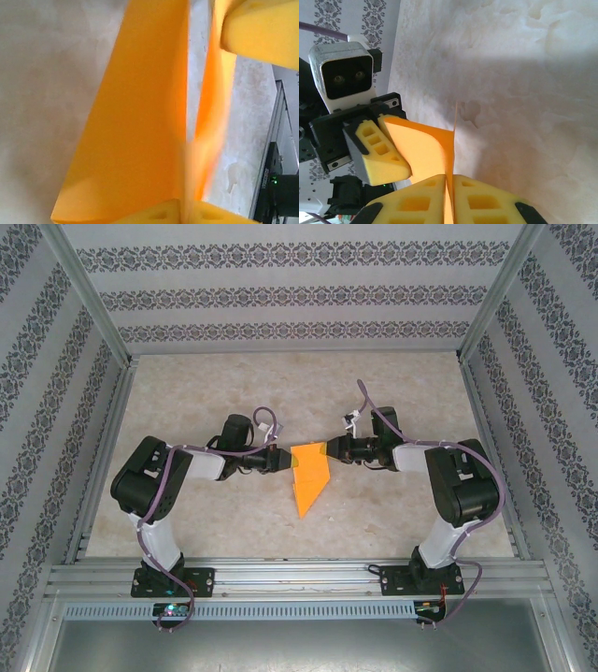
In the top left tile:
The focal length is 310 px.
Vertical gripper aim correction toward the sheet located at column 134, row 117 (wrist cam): up
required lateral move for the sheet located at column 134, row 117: left
